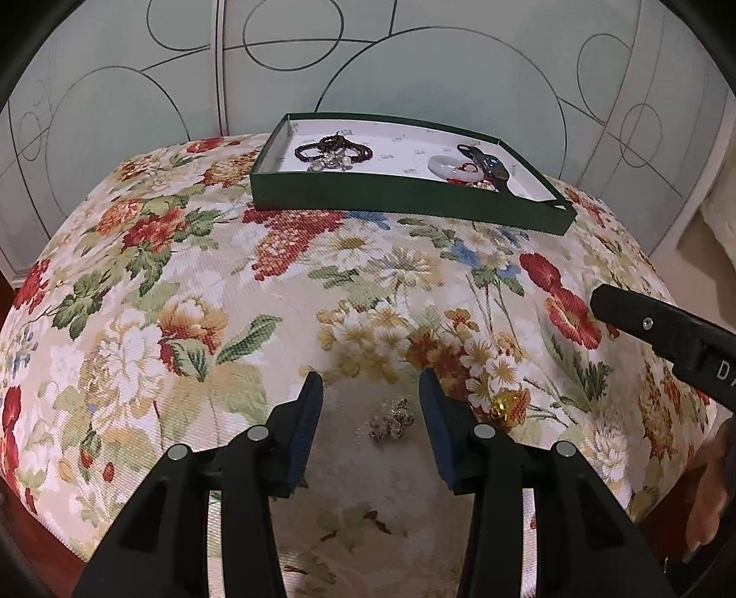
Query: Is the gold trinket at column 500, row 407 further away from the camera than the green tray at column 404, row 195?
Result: no
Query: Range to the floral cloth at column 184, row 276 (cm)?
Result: 16.1 cm
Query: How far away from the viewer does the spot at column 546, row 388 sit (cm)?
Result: 14.4 cm
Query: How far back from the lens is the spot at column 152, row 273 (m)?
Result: 0.159 m
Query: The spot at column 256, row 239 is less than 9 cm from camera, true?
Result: no
